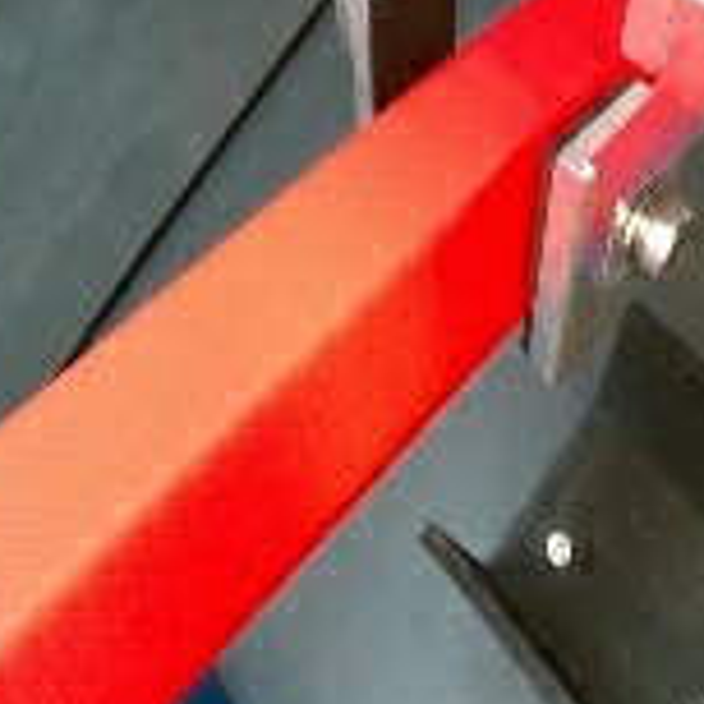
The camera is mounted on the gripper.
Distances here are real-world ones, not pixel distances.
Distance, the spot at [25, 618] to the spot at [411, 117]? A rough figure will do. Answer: ~9 cm
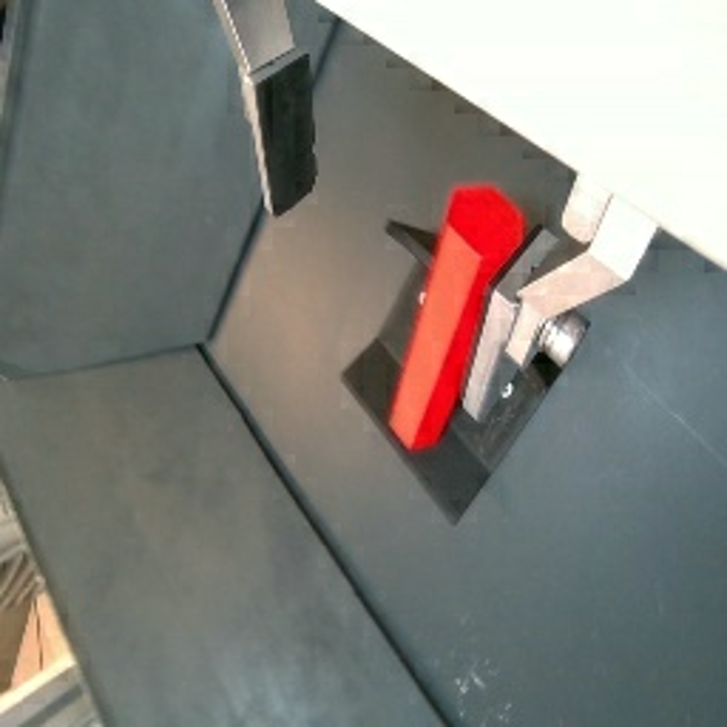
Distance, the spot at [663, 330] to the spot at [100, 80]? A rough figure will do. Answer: ~44 cm
